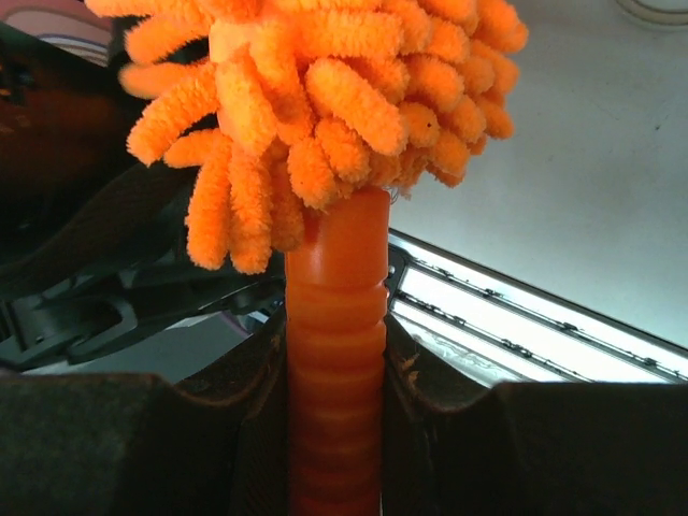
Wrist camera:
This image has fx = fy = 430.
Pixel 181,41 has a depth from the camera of 92mm.
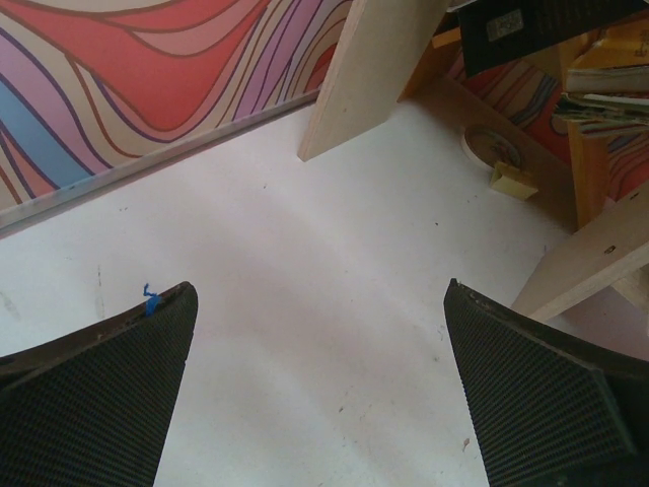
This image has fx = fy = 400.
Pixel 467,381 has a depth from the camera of 126mm.
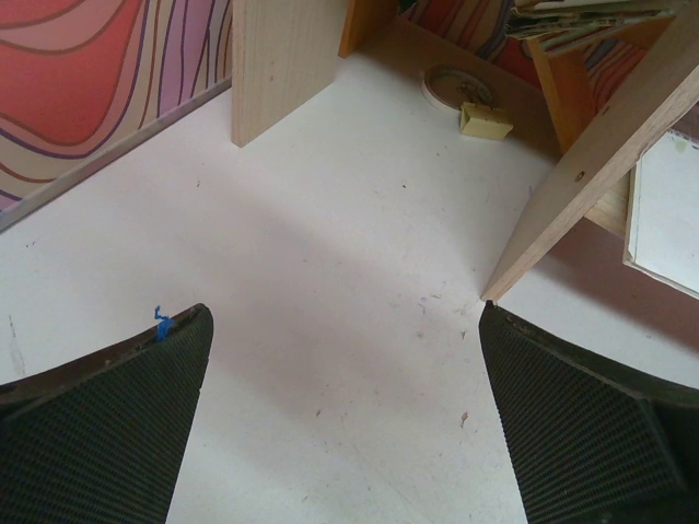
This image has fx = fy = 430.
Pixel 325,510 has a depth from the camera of 235mm.
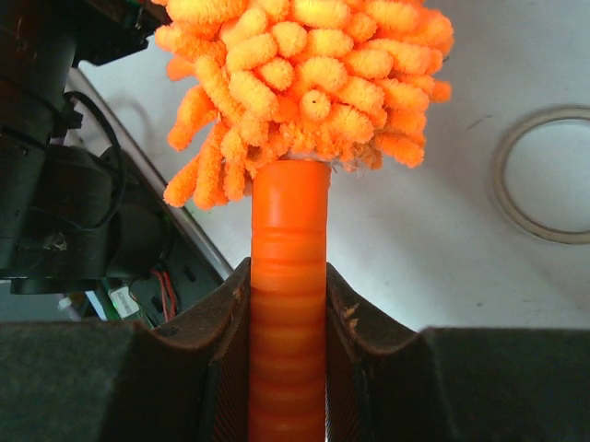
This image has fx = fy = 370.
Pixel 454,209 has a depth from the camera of 262mm.
